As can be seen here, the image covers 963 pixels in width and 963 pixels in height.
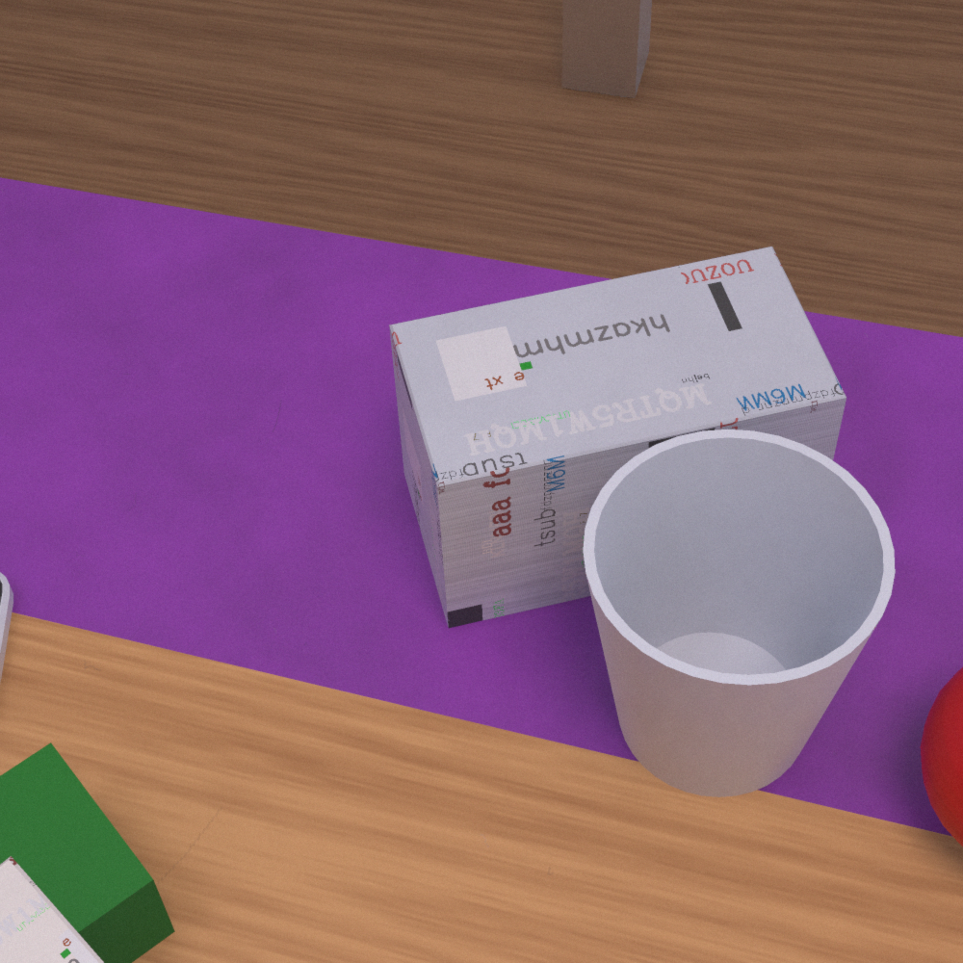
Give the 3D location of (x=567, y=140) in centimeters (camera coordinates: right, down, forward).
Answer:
(8.8, -35.0, 182.0)

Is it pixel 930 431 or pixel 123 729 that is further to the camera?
pixel 930 431

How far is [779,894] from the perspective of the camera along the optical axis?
1.679ft

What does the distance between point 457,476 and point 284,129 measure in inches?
54.92

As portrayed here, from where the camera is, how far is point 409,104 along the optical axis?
6.101 feet

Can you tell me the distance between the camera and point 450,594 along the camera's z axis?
0.554 m

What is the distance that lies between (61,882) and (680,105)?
4.888ft

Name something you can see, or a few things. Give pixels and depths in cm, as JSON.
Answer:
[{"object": "cup", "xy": [733, 599], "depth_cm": 54.8}]

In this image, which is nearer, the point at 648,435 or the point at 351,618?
the point at 648,435

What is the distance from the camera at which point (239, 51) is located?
1.918 m

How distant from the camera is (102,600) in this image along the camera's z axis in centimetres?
58.0

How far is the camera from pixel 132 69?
1.905m

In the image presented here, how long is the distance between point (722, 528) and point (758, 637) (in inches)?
1.84

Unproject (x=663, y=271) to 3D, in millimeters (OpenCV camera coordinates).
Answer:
(57, -66, 555)

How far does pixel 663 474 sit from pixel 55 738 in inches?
8.09

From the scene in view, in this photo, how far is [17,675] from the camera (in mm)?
562

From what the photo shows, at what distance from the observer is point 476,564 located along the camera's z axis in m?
0.544

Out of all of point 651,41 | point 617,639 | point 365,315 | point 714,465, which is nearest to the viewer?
point 617,639
